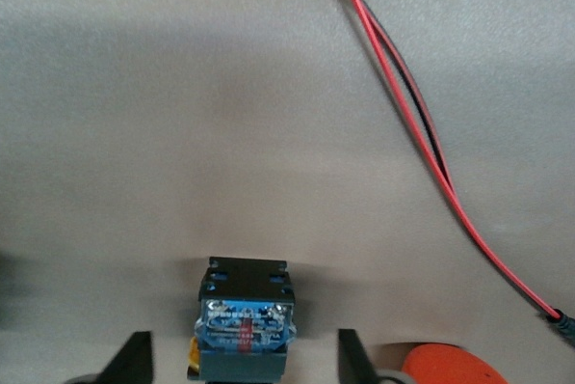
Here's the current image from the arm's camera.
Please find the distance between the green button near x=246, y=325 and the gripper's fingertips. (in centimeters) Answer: 3.6 centimeters
